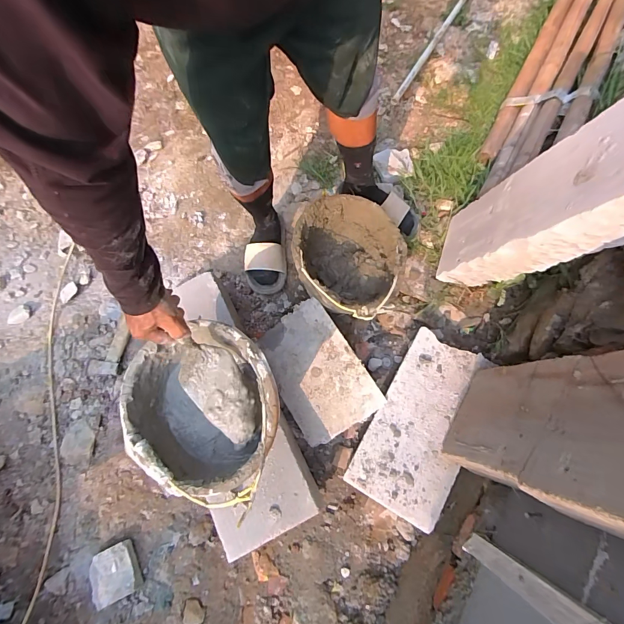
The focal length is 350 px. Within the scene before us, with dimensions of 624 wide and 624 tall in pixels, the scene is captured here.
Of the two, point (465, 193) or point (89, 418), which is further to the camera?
point (465, 193)

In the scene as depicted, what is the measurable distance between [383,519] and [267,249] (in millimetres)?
706

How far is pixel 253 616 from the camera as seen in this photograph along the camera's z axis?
74.6 cm

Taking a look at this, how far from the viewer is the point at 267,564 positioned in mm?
772

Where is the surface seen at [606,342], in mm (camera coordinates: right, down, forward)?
(448, 46, 540)

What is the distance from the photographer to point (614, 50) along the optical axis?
1062mm

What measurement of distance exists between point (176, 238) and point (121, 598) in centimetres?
87.4

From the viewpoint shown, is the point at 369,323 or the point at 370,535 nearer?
the point at 370,535

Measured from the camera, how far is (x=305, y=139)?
3.913ft

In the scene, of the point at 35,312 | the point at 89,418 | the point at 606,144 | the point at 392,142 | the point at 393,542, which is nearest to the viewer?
the point at 606,144

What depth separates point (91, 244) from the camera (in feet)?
1.271

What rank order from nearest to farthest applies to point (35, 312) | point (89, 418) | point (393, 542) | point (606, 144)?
1. point (606, 144)
2. point (393, 542)
3. point (89, 418)
4. point (35, 312)

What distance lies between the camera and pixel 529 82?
1141mm

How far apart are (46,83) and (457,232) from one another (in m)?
0.841

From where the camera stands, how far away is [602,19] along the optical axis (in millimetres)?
1176

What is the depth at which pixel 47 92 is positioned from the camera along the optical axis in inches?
9.70

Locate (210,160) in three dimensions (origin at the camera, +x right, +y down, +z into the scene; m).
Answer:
(-0.330, -0.490, 1.152)

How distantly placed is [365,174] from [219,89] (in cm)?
46.6

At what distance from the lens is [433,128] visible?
120.0cm

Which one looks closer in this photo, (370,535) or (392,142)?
(370,535)

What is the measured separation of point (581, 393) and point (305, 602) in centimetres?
68.5

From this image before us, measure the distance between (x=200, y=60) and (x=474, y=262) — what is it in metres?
0.632

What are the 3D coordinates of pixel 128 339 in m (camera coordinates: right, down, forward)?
(-0.481, 0.073, 0.927)
